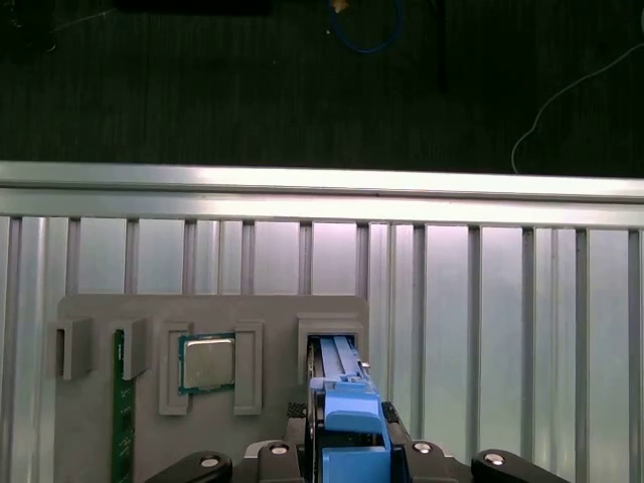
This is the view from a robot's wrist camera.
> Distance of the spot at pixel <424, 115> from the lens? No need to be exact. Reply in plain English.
Seen from the camera, the spot at pixel <424, 115> lies at a depth of 1.10 m.
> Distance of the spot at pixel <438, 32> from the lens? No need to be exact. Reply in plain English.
Seen from the camera, the spot at pixel <438, 32> lies at a depth of 1.11 m.
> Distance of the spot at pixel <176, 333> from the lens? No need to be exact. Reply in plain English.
Seen from the camera, the spot at pixel <176, 333> lies at a depth of 0.26 m.
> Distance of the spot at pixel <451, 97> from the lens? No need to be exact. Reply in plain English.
Seen from the camera, the spot at pixel <451, 97> lies at a depth of 1.11 m.
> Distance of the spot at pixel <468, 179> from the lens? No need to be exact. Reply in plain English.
Seen from the camera, the spot at pixel <468, 179> lies at a depth of 0.28 m.
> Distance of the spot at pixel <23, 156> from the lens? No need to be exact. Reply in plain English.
Seen from the camera, the spot at pixel <23, 156> lies at a depth of 1.05 m.
